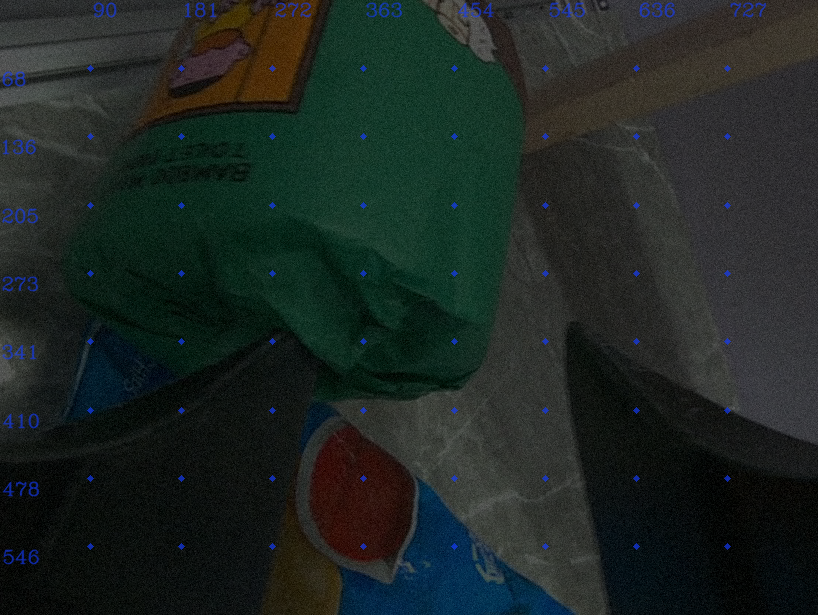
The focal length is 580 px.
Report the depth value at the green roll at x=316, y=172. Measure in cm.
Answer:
~12.7 centimetres
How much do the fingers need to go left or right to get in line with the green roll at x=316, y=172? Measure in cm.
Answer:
2.6 centimetres to the left
